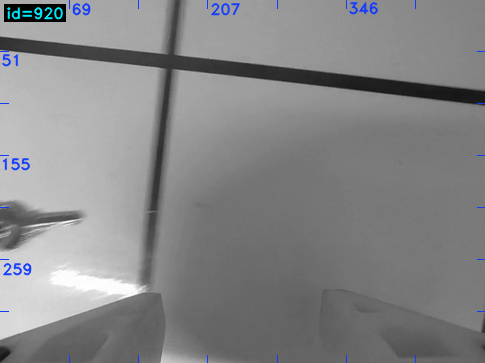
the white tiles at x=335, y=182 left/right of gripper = right
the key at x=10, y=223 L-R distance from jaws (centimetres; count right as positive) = -7
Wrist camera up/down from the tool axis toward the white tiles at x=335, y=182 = up
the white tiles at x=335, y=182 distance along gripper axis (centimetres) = 2
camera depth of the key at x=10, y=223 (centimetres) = 11
